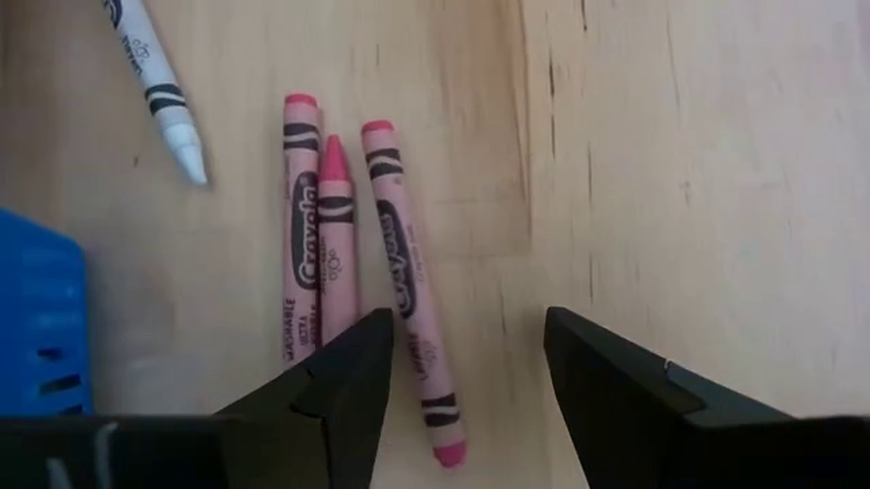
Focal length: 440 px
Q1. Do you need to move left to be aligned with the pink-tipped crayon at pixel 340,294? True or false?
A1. True

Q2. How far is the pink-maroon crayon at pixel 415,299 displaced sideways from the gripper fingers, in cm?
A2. Left: 1.4 cm

